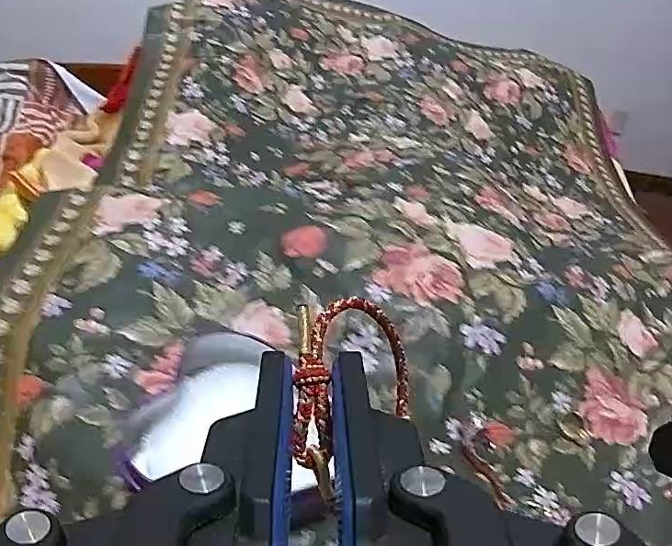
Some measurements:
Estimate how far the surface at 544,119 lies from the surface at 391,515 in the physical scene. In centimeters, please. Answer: 86.2
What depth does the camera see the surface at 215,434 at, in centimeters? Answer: 9.5
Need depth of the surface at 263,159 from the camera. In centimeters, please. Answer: 61.6
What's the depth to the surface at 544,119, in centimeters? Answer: 82.8
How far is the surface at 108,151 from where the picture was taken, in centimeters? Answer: 57.4
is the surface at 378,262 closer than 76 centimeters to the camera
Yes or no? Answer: Yes.
